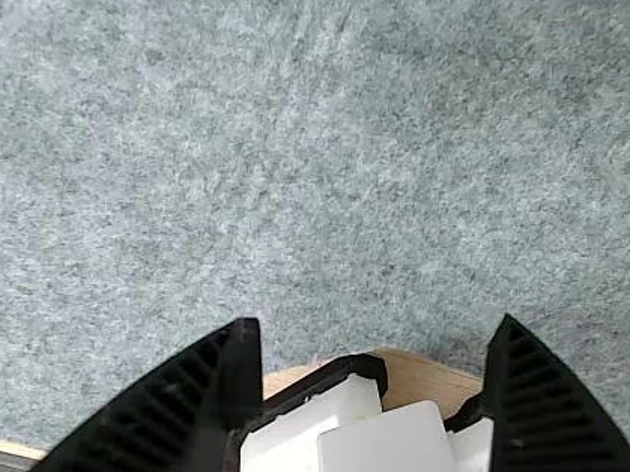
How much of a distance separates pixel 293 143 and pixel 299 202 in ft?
0.063

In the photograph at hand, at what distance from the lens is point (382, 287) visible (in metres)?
0.225

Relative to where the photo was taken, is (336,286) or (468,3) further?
(336,286)

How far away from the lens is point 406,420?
0.222 m

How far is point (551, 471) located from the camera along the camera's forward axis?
0.090 metres

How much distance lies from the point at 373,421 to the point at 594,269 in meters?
0.088

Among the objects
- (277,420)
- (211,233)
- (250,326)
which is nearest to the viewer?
(250,326)

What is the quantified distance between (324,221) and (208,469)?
0.377 feet

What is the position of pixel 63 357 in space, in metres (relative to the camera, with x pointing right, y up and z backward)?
(-0.086, -0.041, -0.232)

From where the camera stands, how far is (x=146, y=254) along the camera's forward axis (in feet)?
0.702

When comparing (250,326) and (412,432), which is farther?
(412,432)

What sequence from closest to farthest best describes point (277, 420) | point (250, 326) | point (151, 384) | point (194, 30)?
point (151, 384) < point (250, 326) < point (194, 30) < point (277, 420)

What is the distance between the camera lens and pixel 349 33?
18.3cm

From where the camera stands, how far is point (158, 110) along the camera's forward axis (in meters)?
0.190

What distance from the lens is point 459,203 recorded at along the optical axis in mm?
212

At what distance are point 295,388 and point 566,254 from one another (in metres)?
0.104

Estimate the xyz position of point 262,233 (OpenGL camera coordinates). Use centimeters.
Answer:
(-1.6, 0.1, -21.3)

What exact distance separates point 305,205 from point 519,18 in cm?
7.9

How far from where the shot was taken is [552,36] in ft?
0.617

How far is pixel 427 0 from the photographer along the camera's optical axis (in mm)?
180

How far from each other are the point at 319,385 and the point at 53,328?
9.4cm

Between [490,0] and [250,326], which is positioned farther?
[490,0]

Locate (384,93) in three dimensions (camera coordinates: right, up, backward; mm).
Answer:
(19, 40, -192)
